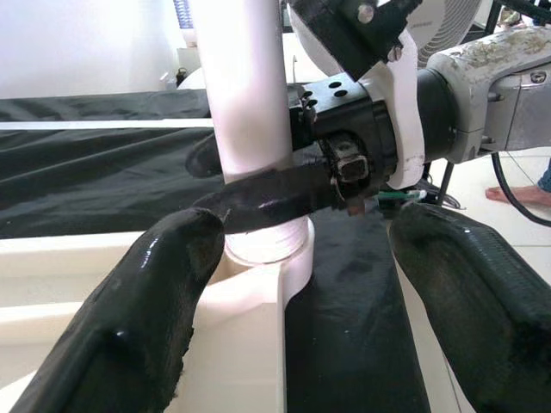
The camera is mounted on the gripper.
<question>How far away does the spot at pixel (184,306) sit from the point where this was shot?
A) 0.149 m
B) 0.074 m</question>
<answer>B</answer>
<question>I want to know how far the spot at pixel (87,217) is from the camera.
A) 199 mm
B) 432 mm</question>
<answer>B</answer>
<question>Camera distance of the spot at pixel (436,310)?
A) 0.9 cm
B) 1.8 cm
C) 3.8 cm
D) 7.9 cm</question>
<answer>D</answer>
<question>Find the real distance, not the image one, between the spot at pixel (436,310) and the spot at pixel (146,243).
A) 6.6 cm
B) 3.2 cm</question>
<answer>A</answer>
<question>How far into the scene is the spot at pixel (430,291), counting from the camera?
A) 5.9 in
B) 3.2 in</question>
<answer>B</answer>
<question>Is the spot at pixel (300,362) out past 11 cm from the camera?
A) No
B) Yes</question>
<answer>B</answer>
